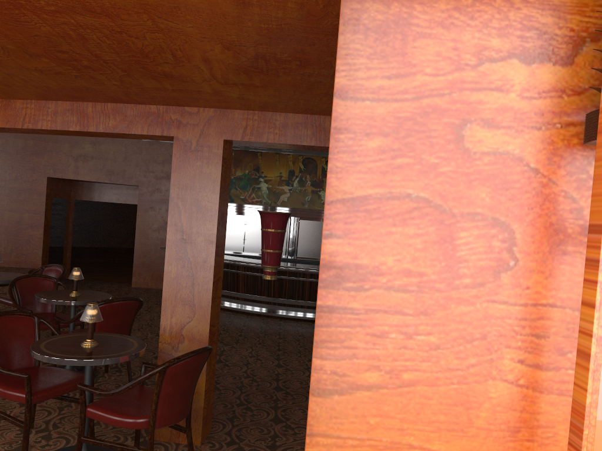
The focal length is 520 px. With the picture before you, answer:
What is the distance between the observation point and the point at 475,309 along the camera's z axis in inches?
36.8

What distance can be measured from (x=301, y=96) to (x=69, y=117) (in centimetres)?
175

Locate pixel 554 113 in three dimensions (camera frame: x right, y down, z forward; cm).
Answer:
(45, -21, 92)

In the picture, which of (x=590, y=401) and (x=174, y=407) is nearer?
(x=590, y=401)

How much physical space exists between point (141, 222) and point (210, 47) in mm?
10981

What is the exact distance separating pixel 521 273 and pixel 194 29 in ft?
5.07

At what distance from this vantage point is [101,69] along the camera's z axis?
266 cm

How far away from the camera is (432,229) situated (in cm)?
93

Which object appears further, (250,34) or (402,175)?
(250,34)

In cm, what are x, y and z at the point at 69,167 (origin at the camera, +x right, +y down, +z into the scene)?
(-523, -149, 1179)

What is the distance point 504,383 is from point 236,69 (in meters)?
1.96

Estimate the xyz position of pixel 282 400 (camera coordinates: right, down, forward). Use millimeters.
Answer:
(-159, 1444, 4473)

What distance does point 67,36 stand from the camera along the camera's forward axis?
2170 mm

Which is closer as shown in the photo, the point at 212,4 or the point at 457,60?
the point at 457,60

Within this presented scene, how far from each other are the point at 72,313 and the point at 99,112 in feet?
6.68

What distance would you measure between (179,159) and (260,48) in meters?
1.51

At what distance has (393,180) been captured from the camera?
3.06 ft

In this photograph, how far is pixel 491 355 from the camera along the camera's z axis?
94cm

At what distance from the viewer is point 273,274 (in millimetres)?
5771

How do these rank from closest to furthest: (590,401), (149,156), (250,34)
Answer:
(590,401)
(250,34)
(149,156)

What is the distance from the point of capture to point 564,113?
3.03 ft

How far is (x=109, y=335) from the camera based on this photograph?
3381 millimetres

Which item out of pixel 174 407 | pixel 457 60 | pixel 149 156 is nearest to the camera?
pixel 457 60
